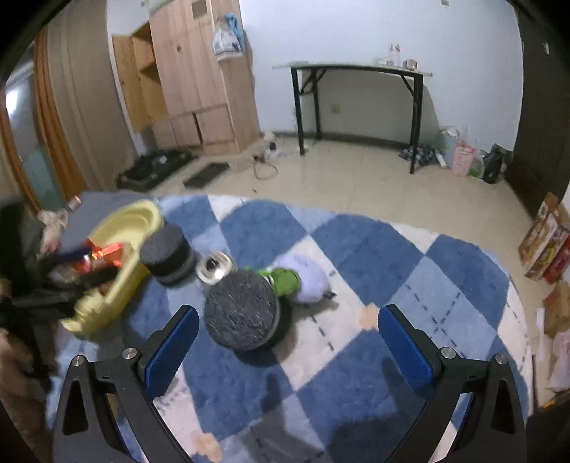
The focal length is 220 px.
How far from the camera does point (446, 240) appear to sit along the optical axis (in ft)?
0.994

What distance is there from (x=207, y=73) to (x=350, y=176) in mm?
1491

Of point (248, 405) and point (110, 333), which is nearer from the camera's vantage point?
point (248, 405)

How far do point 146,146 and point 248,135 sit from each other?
1278mm

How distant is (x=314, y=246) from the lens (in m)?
0.347

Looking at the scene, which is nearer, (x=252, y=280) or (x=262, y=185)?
(x=252, y=280)

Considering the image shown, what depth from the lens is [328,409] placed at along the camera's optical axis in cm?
18.5

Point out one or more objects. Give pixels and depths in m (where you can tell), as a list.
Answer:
- basin [143, 213]: 0.406 m
- clear box [213, 268]
- black-legged table [356, 71]
- wooden wardrobe [199, 89]: 1.511 m

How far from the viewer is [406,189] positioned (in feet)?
4.527

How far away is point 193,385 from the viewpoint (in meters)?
0.216

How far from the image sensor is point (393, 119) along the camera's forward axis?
5.409 ft

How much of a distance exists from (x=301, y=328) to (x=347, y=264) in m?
0.112

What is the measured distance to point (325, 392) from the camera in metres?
0.199

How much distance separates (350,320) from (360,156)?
1.790 meters

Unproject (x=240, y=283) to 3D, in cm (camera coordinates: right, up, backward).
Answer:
(-5.0, -4.0, -23.3)

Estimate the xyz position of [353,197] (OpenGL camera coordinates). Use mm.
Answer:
(417, 306, -1341)

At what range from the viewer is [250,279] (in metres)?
0.234

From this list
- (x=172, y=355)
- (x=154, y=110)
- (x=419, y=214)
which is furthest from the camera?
(x=154, y=110)
